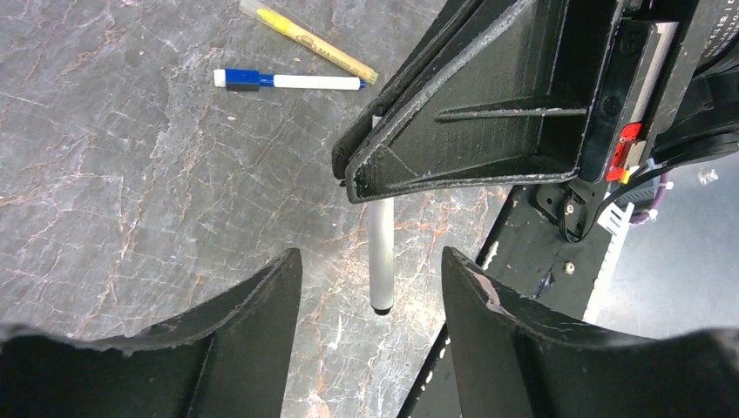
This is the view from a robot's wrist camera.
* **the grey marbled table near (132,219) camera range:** 24.2 cm
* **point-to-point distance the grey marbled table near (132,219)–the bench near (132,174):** 3.0 cm
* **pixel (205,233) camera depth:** 25.5 cm
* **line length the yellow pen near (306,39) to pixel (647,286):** 40.3 cm
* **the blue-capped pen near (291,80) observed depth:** 28.8 cm
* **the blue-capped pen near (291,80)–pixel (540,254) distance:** 26.2 cm
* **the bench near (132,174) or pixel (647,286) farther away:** pixel (647,286)
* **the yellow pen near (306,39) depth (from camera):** 29.7 cm
